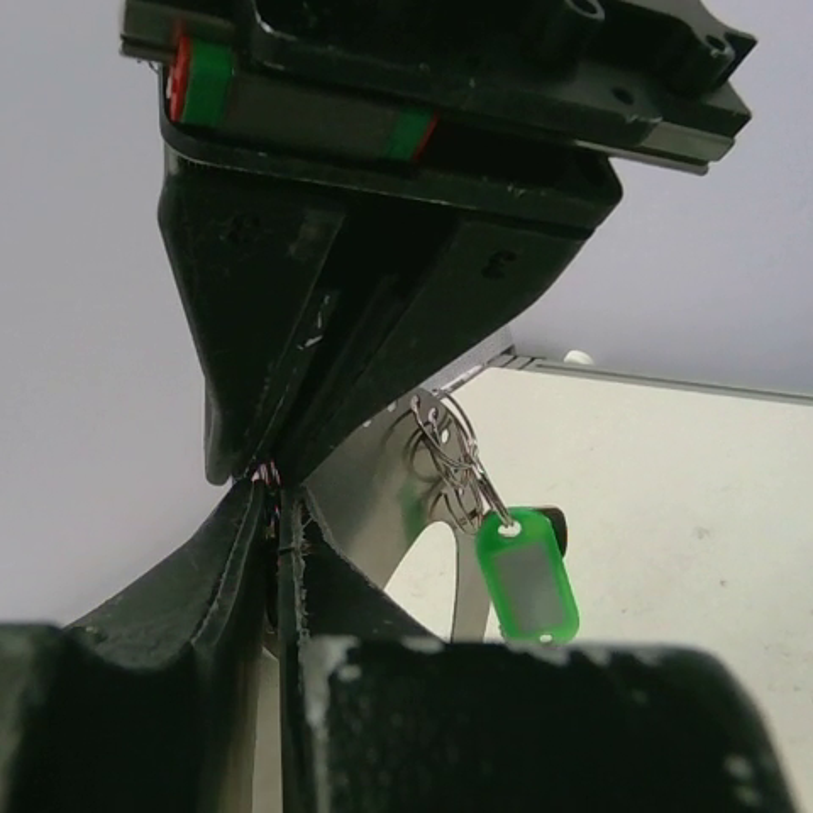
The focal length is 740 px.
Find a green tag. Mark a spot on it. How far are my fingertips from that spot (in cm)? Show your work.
Where the fingertips would meet: at (275, 498), depth ≈ 14.9 cm
Green tag: at (527, 576), depth ≈ 19.5 cm
Forward = object depth − fingertip depth = 19.5 − 14.9 = 4.6 cm
Right of the fingertips ≈ 6.6 cm
Down from the fingertips ≈ 2.6 cm
Straight-line distance = √(forward² + right² + down²) = √(4.6² + 6.6² + 2.6²) = 8.5 cm
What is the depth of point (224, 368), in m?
0.114
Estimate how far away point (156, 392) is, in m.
0.739
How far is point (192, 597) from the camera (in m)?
0.087
